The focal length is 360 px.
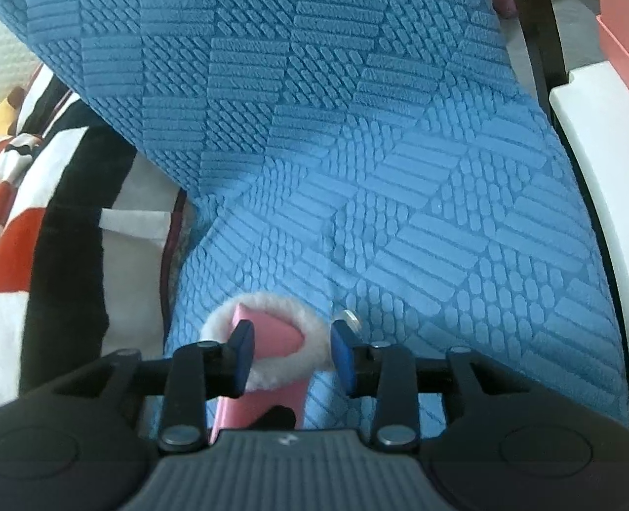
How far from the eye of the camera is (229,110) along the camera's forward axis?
297mm

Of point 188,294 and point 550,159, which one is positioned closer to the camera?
point 550,159

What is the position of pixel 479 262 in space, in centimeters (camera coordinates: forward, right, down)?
(20.3, 9.8, 0.5)

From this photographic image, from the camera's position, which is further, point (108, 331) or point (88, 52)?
point (108, 331)

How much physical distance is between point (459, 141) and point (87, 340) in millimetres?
348

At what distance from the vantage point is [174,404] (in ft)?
0.206

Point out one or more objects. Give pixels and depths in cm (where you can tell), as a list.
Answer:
- white hair tie (286, 361)
- white ledge (605, 183)
- charm (347, 318)
- blue cloth (334, 109): 29.3 cm

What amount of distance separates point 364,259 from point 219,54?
0.632ft

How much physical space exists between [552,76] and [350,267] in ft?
0.720

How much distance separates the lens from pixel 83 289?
0.284 meters

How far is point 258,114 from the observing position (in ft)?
0.985

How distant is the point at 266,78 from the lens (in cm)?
27.1

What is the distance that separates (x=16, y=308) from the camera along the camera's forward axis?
0.791ft

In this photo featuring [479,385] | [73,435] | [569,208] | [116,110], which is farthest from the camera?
[116,110]

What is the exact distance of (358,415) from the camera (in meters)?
0.202

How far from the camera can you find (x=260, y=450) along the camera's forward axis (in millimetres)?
53

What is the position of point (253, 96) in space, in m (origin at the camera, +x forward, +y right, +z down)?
(0.286, -0.050, -0.134)

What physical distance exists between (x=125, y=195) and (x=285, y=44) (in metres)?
0.217
